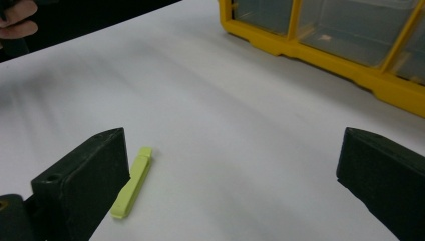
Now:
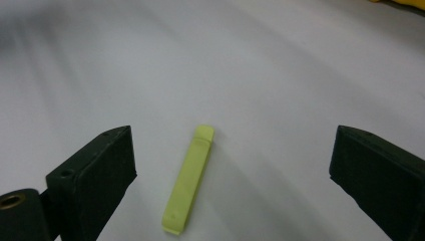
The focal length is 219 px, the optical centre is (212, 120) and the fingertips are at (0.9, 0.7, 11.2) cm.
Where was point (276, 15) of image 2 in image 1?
[210, 69]
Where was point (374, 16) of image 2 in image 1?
[274, 66]
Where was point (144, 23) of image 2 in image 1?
[113, 82]
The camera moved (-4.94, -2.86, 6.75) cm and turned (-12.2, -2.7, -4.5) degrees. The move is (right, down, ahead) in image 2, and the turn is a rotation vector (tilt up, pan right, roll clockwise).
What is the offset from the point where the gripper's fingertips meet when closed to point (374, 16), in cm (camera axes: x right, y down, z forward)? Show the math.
Same point in image 1: (274, 66)
Lens distortion: small
Corrected for the turn = (274, 66) rotated by (12.2, 2.7, 4.5) degrees = (297, 18)
Shift in x = 297 - 374 = -77 px
Pixels from centre = 297 - 212 = 85 px
Depth = (focal length · move right - pixels from centre · move ahead) / shift = (219 · (-4.94) - 85 · 6.75) / (-77) = (-1081.86 - 573.75) / (-77) = -1655.61 / (-77) = 21.5 cm
Right of the camera ≈ 16.2 cm
Down from the camera ≈ -10.3 cm
Offset = (right, down, depth) - fingertips = (16.2, -10.3, 21.5) - (0.9, 0.7, 11.2) = (15.3, -11.0, 10.3) cm
Between the fingers? no
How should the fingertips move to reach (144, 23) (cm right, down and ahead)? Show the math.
Same point in image 1: (113, 82)
Lens distortion: small
Corrected for the turn = (113, 82) rotated by (12.2, 2.7, 4.5) degrees = (124, 25)
Shift in x = 124 - 144 = -20 px
Pixels from centre = 124 - 212 = -88 px
Depth = (focal length · move right - pixels from centre · move ahead) / shift = (219 · (-4.94) - (-88) · 6.75) / (-20) = (-1081.86 - (-594)) / (-20) = -487.86 / (-20) = 24.4 cm
Right of the camera = (x - centre x) · depth / focal length = (144 - 212) · 24.4 / 219 = -7.6 cm
Down from the camera = (y - centre y) · depth / focal length = (23 - 120) · 24.4 / 219 = -10.8 cm
Offset = (right, down, depth) - fingertips = (-7.6, -10.8, 24.4) - (0.9, 0.7, 11.2) = (-8.5, -11.5, 13.2) cm
Between the fingers? no
